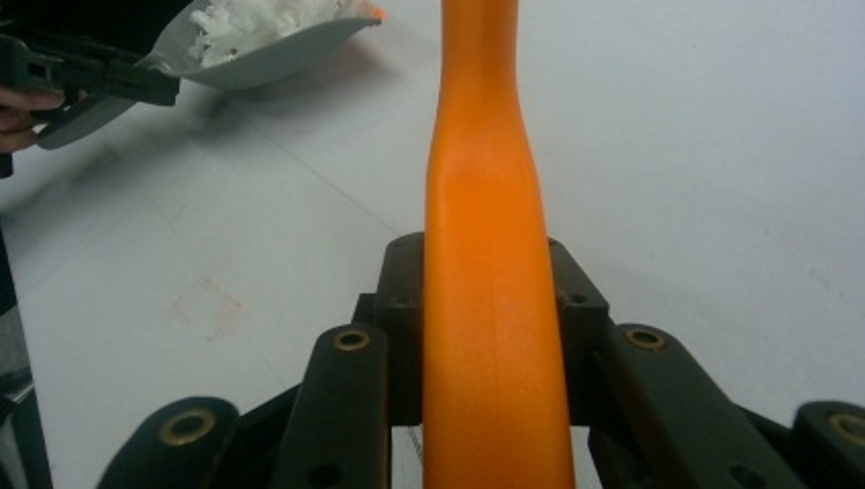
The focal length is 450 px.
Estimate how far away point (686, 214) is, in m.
0.198
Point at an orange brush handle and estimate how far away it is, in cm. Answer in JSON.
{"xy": [496, 432], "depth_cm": 6.5}
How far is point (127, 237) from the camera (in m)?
0.301
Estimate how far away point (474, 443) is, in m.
0.065
